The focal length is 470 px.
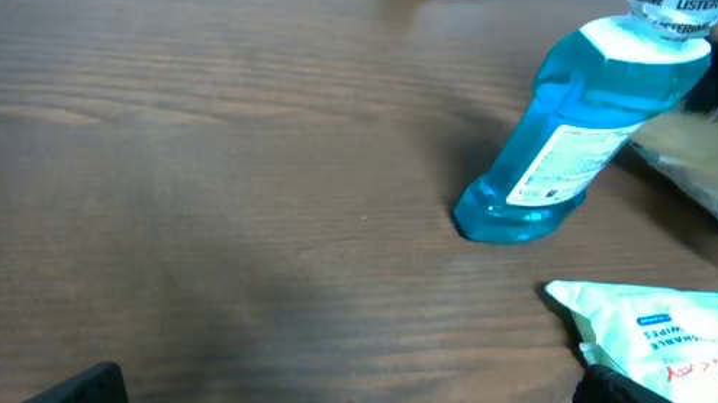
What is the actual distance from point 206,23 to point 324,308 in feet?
0.800

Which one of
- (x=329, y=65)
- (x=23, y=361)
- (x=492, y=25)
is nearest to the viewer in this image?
(x=23, y=361)

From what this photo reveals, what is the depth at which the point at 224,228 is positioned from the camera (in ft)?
0.802

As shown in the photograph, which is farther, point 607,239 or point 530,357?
point 607,239

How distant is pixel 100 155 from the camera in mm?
256

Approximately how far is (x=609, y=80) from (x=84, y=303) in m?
0.241

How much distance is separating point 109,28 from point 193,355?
0.249 meters

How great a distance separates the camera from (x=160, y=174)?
0.843 ft

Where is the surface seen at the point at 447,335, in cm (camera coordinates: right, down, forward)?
(4.4, 6.7, 23.4)

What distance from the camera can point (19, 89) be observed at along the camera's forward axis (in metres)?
0.274

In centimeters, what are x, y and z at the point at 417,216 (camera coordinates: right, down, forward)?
(3.4, 0.9, 27.9)

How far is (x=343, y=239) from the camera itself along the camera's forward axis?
0.842 ft

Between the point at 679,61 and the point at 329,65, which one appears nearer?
the point at 679,61

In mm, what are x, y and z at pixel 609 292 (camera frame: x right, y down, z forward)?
(132, 48, 249)

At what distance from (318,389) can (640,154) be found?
0.309 metres

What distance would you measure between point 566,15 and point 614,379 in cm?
50.1

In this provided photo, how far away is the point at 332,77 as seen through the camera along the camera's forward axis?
34.7cm

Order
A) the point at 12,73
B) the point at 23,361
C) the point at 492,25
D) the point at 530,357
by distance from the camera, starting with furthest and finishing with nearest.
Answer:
the point at 492,25 → the point at 12,73 → the point at 530,357 → the point at 23,361

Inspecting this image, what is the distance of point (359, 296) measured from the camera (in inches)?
9.31

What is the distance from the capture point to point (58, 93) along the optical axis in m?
0.278

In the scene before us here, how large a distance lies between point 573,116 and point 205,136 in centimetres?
19.9

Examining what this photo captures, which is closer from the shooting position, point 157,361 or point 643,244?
point 157,361

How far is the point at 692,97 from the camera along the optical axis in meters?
0.275
